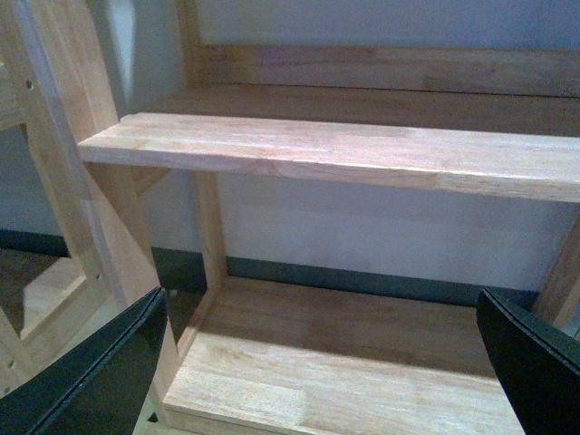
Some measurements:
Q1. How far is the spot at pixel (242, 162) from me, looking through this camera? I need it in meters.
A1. Depth: 0.285 m.

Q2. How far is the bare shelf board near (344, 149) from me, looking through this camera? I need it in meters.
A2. Depth: 0.293 m.

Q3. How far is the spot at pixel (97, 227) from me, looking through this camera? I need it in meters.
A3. Depth: 0.342 m.

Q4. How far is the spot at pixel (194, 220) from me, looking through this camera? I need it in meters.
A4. Depth: 0.696 m.

